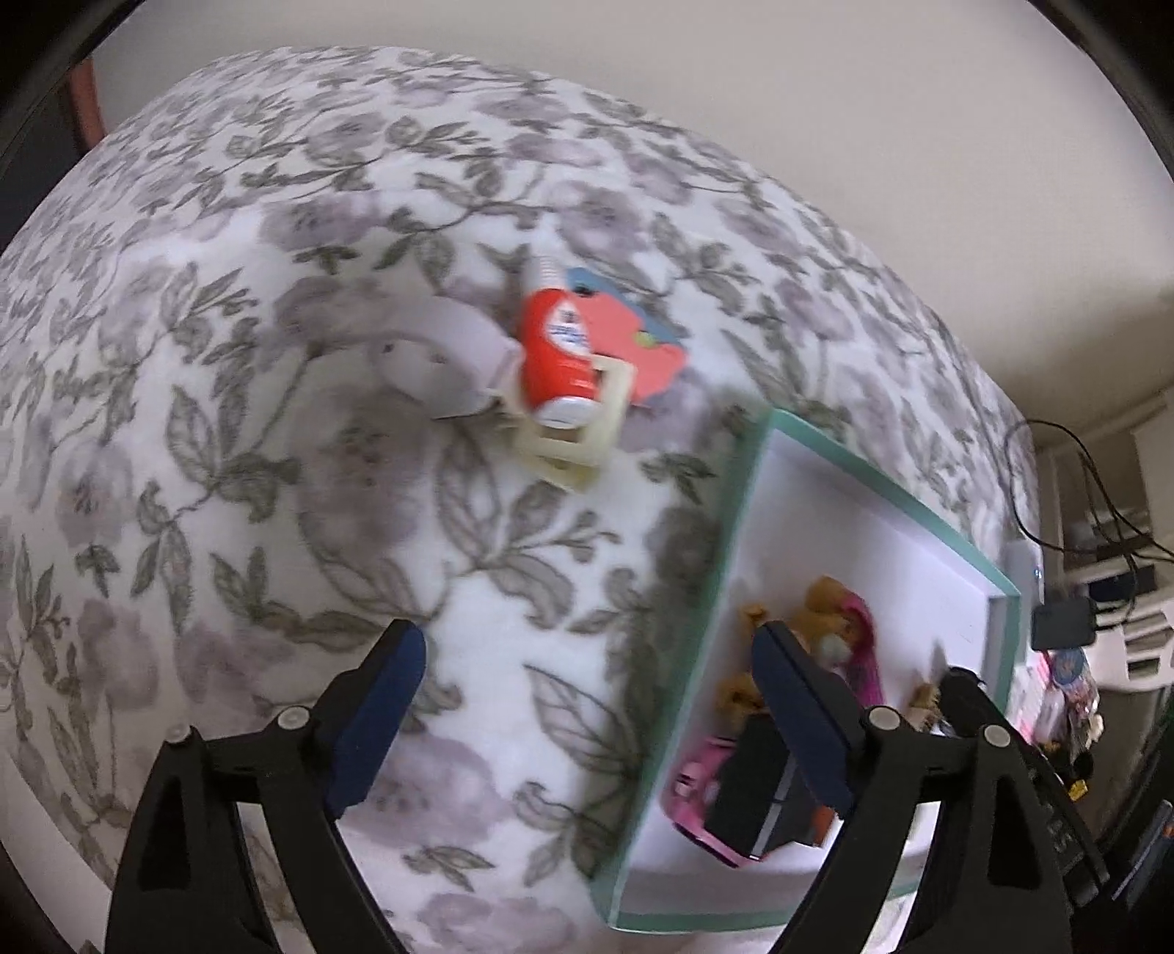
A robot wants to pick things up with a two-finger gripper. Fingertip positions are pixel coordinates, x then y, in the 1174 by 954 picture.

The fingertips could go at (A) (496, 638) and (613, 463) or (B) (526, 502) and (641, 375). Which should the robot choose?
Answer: B

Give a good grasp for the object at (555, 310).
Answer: [[406, 400], [578, 294]]

